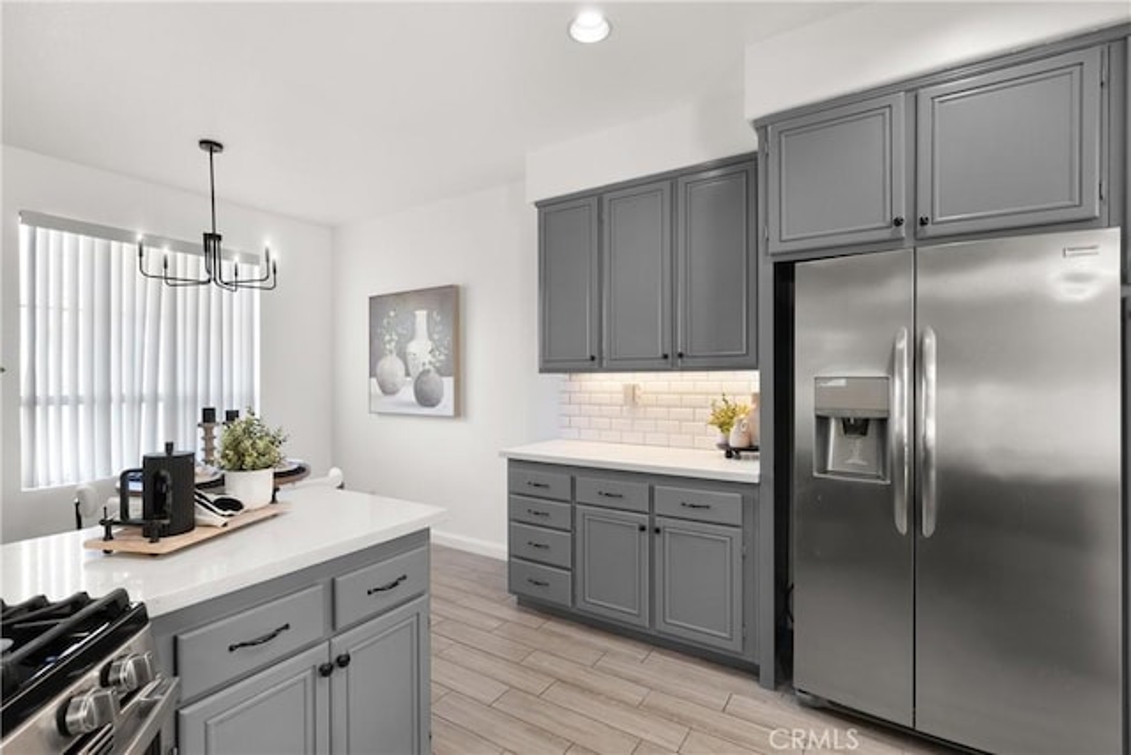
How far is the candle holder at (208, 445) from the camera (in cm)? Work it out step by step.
Endpoints: (209, 424), (205, 465)
Physical size ~ 18.4 cm
Apparent size = sqrt((209 - 205)**2 + (465 - 424)**2) = 41 px
Focal length ~ 560 px
Distance from the camera = focal length * physical size / apparent size = 560 * 18.4 / 41 = 251.3 cm
